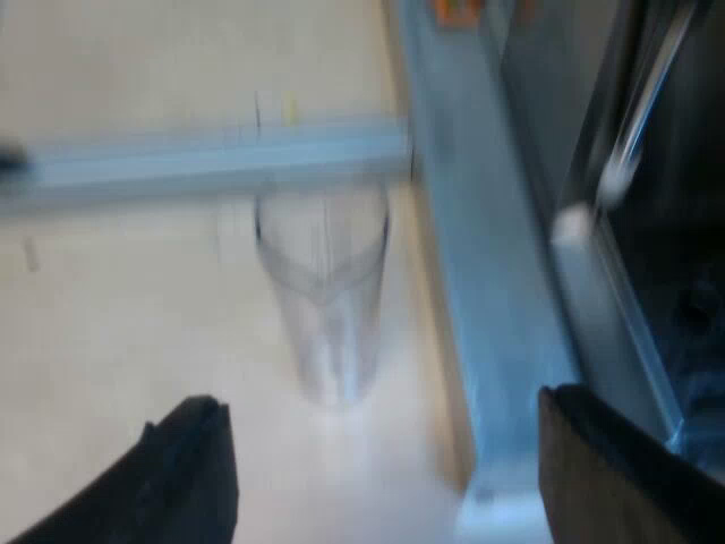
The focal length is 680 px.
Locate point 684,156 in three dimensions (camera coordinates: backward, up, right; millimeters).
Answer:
(-316, 61, 143)

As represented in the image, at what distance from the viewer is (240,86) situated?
0.472 meters

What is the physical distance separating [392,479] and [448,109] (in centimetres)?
20.4

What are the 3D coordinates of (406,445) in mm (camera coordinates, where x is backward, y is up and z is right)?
(-336, -76, 17)

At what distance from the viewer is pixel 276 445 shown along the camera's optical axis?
336 mm

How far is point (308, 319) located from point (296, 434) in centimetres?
8.5

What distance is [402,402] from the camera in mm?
348

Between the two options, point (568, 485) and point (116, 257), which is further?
point (116, 257)

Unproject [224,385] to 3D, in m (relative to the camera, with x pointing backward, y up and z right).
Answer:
(-0.353, -0.049, -0.075)

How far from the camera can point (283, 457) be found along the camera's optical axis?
1.092ft

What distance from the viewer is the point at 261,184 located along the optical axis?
1.309 feet

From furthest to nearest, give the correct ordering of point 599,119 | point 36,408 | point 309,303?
point 36,408
point 599,119
point 309,303

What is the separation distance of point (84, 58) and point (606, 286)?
387mm

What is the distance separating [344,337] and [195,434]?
0.634 feet

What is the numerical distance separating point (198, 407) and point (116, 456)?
252mm

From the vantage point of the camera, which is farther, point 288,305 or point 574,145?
point 574,145

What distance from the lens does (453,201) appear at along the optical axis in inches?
13.89

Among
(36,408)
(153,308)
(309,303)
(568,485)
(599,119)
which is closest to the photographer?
(568,485)

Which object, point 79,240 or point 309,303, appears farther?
point 79,240

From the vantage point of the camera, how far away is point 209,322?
37.3 centimetres

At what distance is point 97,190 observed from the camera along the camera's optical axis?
39.0 centimetres

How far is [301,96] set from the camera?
0.467 m

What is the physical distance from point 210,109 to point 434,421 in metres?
0.260
